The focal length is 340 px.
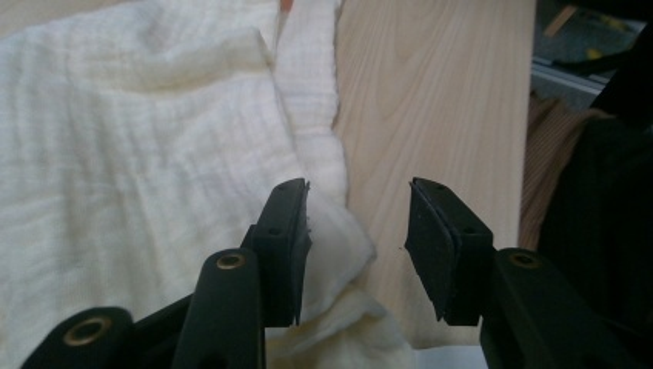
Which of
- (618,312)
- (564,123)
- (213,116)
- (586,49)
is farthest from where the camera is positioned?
(586,49)

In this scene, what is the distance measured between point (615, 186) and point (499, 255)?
0.702 ft

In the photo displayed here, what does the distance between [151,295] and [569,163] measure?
0.900 ft

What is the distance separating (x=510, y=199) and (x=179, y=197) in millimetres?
142

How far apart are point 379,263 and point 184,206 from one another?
0.079 m

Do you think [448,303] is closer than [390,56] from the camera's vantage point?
Yes

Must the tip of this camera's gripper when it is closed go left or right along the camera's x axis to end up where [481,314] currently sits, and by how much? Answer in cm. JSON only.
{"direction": "right", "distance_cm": 2.5}

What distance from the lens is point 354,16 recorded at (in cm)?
19.1

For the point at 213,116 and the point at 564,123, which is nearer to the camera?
the point at 213,116

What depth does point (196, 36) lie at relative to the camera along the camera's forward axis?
0.168 meters

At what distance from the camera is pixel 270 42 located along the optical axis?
0.170 m

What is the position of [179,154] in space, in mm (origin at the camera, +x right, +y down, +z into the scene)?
(-62, -13, 141)

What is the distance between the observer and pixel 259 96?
0.499 ft

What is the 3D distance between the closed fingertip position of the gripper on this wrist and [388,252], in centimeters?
3.5

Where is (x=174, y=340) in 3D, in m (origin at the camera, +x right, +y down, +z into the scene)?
(-0.028, 0.029, 0.061)

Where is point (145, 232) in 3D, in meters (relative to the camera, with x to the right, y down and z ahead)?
(-0.069, 0.018, 0.126)

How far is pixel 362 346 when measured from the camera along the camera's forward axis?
0.115m

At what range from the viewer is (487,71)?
0.602 feet

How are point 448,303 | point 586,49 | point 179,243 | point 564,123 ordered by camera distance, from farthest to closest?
point 586,49 > point 564,123 > point 179,243 > point 448,303

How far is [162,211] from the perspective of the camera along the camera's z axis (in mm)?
129

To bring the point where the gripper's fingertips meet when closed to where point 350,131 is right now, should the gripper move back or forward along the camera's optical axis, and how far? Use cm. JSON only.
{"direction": "forward", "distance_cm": 4.4}

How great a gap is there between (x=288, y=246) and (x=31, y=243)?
110 millimetres

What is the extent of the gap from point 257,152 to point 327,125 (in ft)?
0.114

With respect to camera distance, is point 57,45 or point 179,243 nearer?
point 179,243

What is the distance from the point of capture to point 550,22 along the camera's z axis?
1.250 metres

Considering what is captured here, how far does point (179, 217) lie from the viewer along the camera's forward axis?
12.6 cm

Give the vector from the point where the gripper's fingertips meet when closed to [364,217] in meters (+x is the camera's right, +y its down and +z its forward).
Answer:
(0.005, 0.011, 0.025)
